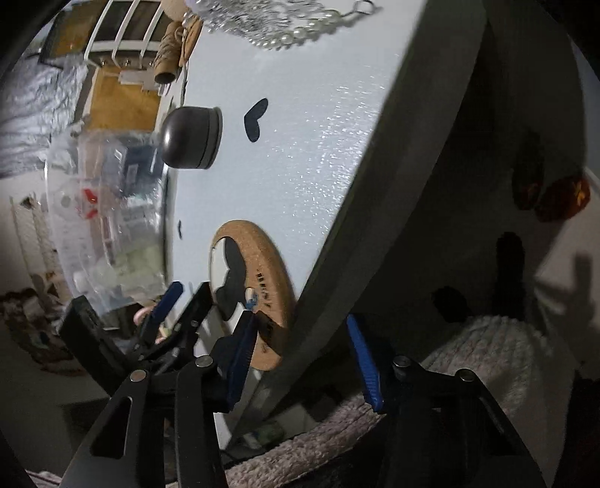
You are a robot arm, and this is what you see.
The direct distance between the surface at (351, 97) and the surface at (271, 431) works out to 1.892m.
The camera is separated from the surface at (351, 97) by 0.070m.
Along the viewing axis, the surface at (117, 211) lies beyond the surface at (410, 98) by 0.219m.
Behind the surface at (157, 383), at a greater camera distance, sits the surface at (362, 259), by 0.040m.
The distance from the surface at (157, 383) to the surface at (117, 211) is 0.345m.
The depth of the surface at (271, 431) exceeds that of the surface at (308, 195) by 1.268m.
